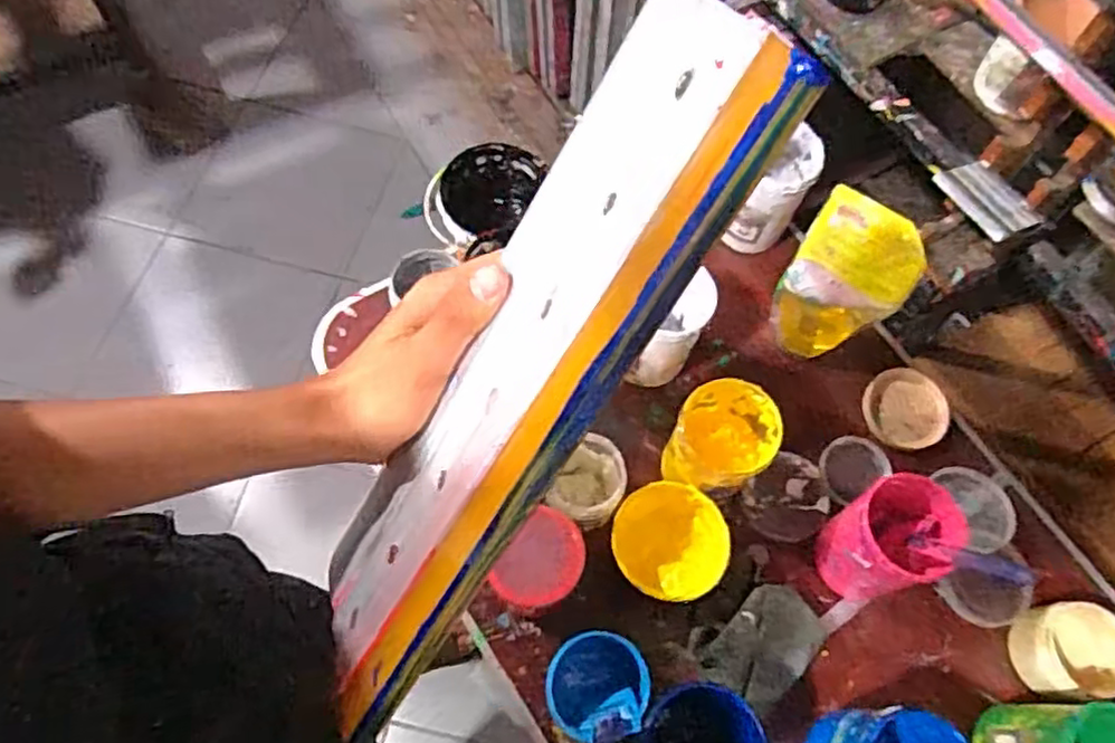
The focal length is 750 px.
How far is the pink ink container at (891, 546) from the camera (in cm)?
73.9
